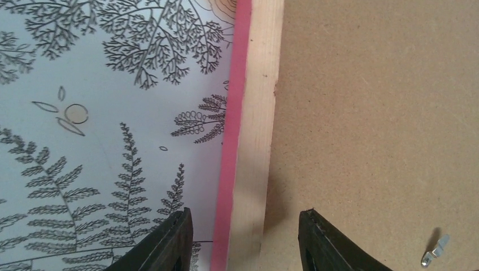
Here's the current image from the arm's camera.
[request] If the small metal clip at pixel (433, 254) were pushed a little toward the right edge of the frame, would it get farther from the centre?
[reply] yes
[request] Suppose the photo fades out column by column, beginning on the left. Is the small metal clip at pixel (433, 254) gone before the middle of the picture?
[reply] no
